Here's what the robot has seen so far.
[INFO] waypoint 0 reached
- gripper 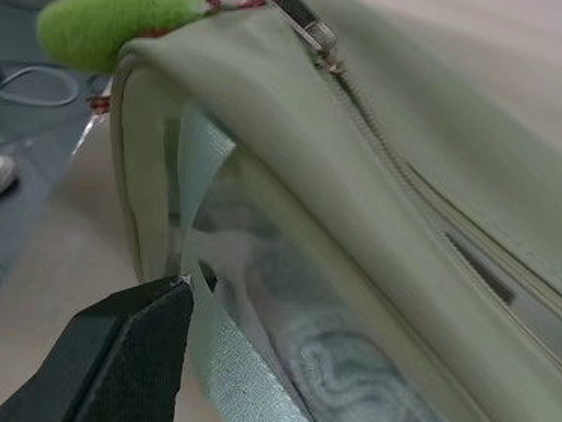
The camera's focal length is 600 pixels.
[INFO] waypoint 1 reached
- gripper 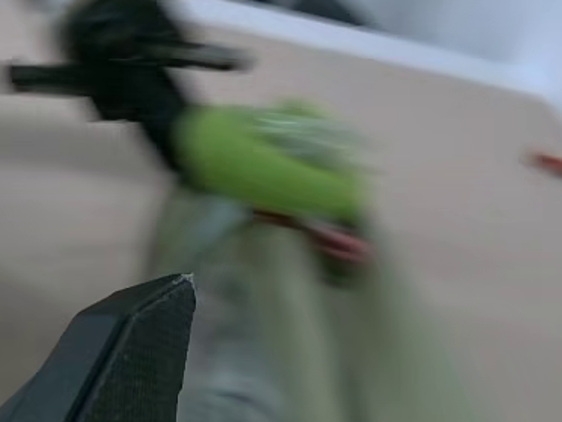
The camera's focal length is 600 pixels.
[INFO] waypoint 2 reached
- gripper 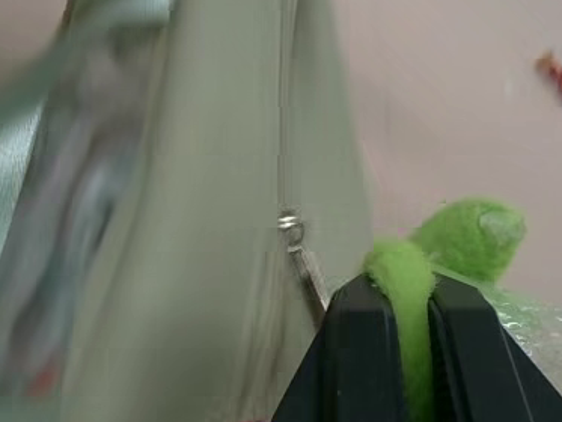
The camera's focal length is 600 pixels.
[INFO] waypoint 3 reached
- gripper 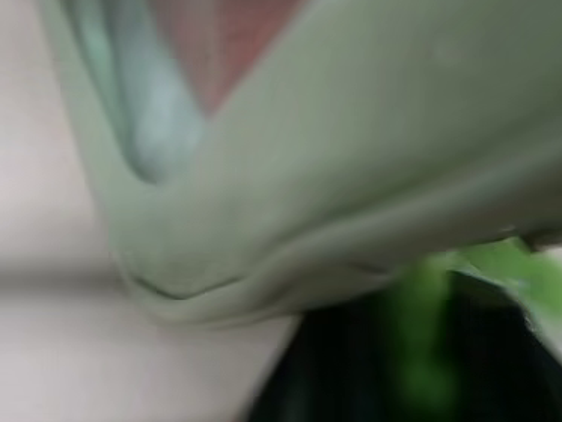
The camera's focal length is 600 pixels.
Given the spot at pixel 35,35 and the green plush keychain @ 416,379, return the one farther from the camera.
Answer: The spot at pixel 35,35
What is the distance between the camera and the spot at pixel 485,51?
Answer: 61 millimetres
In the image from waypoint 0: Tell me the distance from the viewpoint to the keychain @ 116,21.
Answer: 193 millimetres
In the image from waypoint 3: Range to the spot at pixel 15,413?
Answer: 110 millimetres
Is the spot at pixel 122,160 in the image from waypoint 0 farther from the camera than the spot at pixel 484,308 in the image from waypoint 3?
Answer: Yes
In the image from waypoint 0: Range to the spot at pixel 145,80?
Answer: 174 millimetres
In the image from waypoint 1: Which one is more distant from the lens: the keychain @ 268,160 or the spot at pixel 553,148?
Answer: The spot at pixel 553,148
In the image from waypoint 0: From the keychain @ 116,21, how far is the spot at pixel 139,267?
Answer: 84 millimetres
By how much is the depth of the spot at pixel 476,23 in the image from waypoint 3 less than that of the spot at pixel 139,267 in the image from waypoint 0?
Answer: 158 millimetres
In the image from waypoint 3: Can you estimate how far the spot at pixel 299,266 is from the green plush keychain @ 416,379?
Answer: 21 millimetres
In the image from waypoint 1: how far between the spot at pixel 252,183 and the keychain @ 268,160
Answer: 11 millimetres
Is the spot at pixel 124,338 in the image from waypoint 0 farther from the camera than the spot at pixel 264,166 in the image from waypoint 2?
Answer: No
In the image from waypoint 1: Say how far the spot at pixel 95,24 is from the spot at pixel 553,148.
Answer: 628 millimetres
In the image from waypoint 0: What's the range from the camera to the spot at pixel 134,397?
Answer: 77 millimetres
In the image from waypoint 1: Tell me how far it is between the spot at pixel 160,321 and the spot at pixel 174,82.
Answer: 233 millimetres
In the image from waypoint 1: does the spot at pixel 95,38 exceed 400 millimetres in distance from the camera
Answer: No
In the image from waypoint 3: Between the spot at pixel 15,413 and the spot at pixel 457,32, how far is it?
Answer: 98 millimetres
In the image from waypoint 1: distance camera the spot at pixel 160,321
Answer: 87 millimetres
